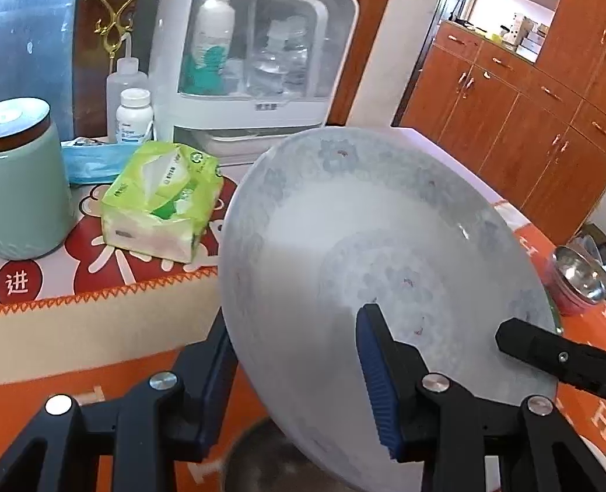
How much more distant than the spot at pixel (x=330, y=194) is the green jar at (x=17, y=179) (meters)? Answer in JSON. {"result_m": 0.074}
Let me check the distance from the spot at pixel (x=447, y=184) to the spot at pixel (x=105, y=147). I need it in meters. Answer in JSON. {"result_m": 0.398}
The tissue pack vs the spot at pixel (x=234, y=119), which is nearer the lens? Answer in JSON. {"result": "tissue pack"}
